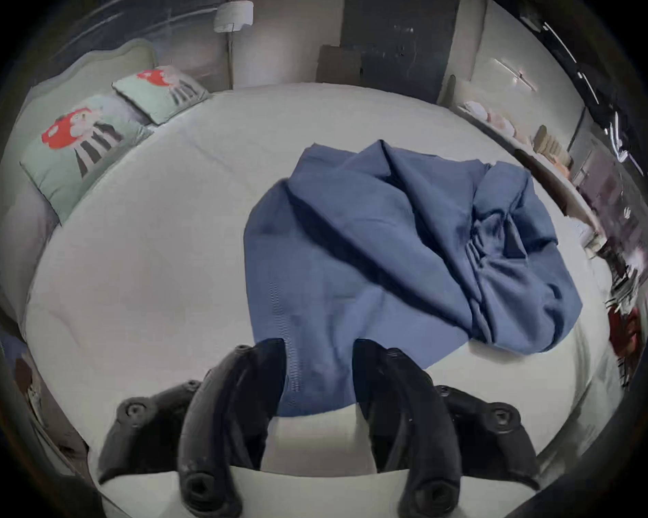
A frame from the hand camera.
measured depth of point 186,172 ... 21.1 centimeters
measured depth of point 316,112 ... 36.3 centimeters
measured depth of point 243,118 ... 34.3 centimeters
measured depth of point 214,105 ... 50.5 centimeters
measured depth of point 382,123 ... 34.5 centimeters
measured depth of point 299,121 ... 31.8 centimeters
